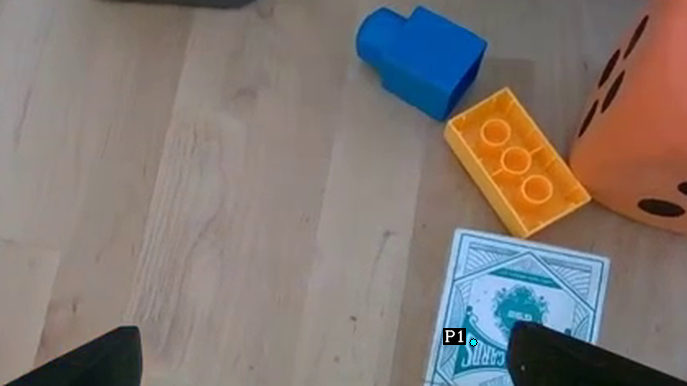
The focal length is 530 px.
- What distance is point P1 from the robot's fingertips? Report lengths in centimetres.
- ~14.5 cm
